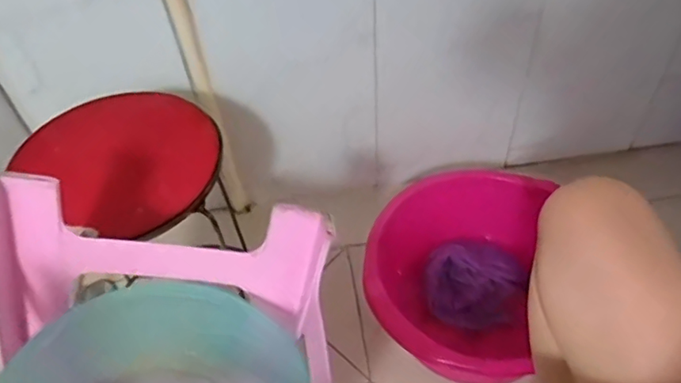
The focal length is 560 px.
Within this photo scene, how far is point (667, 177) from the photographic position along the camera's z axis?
1306mm

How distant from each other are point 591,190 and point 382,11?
696 mm

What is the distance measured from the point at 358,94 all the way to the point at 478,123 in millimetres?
523

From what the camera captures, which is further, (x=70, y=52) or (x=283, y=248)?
(x=70, y=52)

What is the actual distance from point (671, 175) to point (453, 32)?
2.033 ft

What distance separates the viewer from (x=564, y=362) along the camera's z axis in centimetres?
62.6

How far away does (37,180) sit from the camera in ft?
1.605

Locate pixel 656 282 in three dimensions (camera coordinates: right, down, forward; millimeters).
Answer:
(346, 99, 599)

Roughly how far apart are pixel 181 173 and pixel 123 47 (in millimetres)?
357

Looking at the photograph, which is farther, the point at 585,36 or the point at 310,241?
the point at 585,36

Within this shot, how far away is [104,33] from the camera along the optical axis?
94.8 centimetres

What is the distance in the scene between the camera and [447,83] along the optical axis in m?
1.405

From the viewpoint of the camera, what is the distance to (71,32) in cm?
94.2

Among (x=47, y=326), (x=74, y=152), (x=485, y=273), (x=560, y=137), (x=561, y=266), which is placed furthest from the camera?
(x=560, y=137)

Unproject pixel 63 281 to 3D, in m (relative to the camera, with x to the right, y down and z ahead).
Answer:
(-0.255, 0.083, 0.519)

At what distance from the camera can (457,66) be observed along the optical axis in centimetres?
136.8

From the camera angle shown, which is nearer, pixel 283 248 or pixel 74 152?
pixel 283 248

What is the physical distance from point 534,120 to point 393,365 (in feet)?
3.055

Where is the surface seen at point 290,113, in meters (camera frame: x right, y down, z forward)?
(-0.102, -0.159, 1.148)

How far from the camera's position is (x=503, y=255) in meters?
1.137

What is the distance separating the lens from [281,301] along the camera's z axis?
0.558 m

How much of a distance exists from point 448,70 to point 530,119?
428mm

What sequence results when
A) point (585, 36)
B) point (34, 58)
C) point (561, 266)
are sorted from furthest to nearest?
point (585, 36), point (34, 58), point (561, 266)
